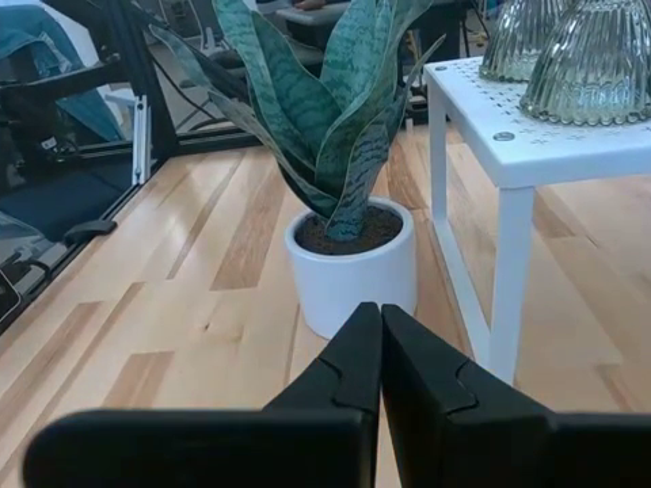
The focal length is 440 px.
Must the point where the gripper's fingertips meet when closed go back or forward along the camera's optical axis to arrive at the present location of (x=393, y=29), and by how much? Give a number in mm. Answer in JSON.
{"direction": "forward", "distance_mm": 108}

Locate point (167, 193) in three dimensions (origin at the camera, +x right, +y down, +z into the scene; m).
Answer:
(-0.228, -0.074, 0.646)

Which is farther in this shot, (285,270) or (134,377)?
(285,270)

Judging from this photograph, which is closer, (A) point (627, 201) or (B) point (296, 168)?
(B) point (296, 168)

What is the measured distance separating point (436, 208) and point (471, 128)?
0.215m

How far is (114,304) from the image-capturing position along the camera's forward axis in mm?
423

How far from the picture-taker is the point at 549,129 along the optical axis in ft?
0.698

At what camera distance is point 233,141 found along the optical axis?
2.532ft

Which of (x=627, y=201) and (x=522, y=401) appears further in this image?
(x=627, y=201)

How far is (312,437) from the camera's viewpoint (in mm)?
34

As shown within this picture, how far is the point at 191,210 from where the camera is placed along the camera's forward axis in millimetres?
581

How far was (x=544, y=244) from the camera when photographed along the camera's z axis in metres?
0.394

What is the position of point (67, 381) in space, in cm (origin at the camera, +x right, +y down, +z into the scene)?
(-19.8, 10.6, 34.2)

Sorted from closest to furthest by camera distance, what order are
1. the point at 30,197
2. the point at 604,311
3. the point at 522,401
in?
the point at 522,401 → the point at 604,311 → the point at 30,197

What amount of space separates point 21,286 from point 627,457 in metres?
0.540

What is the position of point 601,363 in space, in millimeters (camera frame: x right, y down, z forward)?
(178, 77, 277)

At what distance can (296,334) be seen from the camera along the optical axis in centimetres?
34.8

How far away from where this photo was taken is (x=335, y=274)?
298 mm

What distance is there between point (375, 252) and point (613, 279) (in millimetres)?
201

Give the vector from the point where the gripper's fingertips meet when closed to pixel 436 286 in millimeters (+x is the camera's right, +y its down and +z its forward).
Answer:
(79, 17, 260)

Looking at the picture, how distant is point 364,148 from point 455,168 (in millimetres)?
325

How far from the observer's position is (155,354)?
0.354 m

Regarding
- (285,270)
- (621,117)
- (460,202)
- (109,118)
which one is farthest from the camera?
(109,118)

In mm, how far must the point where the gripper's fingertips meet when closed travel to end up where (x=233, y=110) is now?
190

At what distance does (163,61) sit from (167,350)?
23.39 inches

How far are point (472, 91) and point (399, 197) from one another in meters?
0.233

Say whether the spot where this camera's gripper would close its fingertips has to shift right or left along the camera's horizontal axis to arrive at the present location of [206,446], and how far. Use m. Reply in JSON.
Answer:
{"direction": "left", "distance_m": 0.023}
